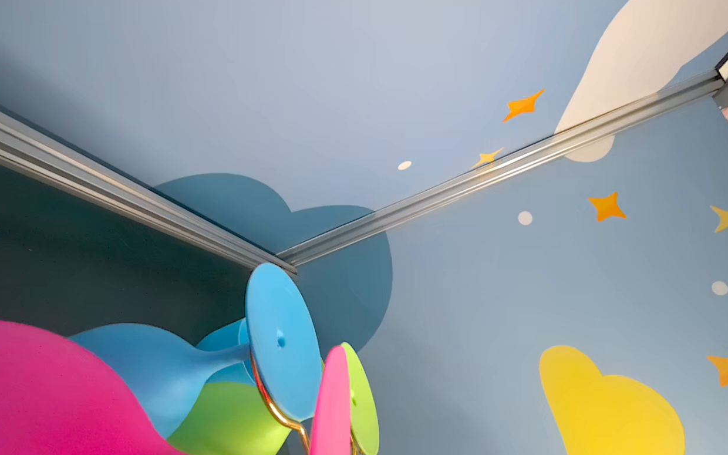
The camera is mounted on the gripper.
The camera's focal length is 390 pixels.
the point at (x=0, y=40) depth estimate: 29 centimeters
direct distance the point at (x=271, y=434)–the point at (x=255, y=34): 33 centimeters
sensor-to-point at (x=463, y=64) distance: 53 centimeters
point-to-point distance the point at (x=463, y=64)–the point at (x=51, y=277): 53 centimeters
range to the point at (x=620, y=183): 82 centimeters
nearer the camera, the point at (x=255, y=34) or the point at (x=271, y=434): The point at (x=271, y=434)
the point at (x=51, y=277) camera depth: 37 centimeters
